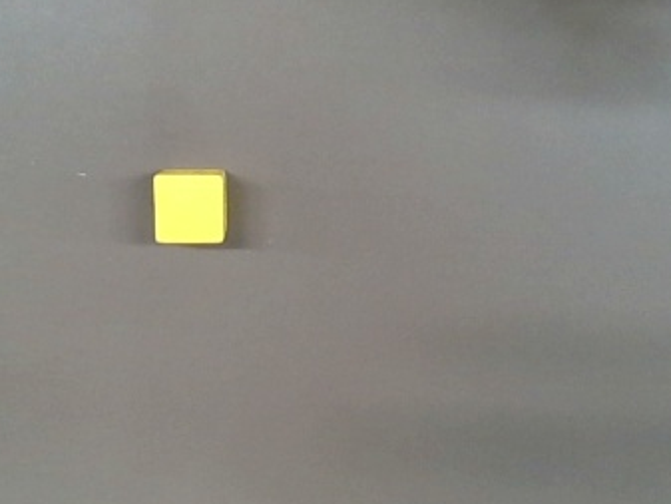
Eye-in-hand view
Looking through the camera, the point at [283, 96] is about 58.2cm away.
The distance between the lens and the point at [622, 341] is 63.8cm.
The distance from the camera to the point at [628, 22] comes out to 59.5cm.
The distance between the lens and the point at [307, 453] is 63.4cm.
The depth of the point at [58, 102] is 56.7cm.
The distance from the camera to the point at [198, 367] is 61.3cm.
